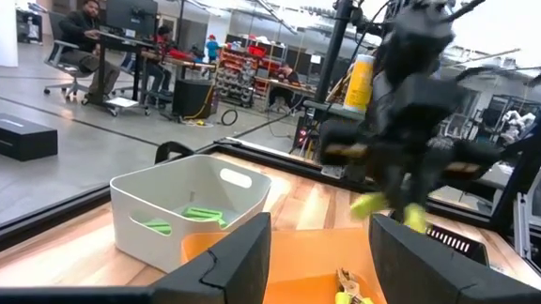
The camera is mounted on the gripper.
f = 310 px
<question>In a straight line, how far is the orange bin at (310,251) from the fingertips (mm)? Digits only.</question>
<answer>292</answer>
